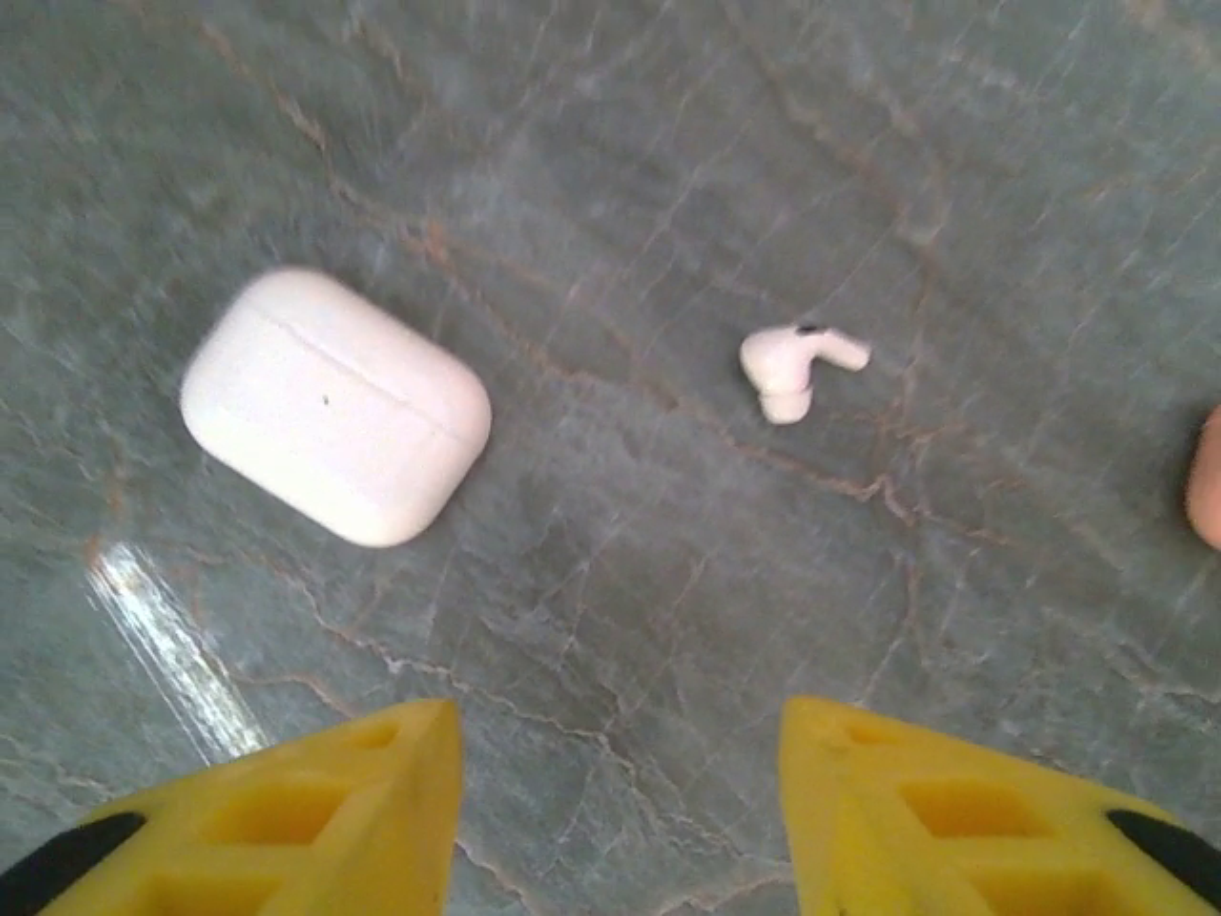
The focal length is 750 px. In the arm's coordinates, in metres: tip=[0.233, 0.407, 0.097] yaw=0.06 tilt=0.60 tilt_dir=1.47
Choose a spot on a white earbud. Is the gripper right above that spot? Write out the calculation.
White earbud: at (792, 365)
Spot straight below the gripper: (583, 651)
Gap right in the picture ≈ 0.047 m
Gap up in the picture ≈ 0.064 m
Picture right, in the arm's axes = (cos(yaw), sin(yaw)) = (cos(0.06), sin(0.06)) = (0.998, 0.060)
Picture up, in the arm's axes = (-sin(yaw), cos(yaw)) = (-0.060, 0.998)
Move = gap right × picture right + gap up × picture up = 0.047 × (0.998, 0.060) + 0.064 × (-0.060, 0.998) = (0.043, 0.067) m
Target = tip + move = (0.233, 0.407) + (0.043, 0.067) = (0.276, 0.474) m
Distance to move = √(0.043² + 0.067²) = 0.080 m
Lined up (within 0.02 m)? 0.080 ≥ 0.02, so no
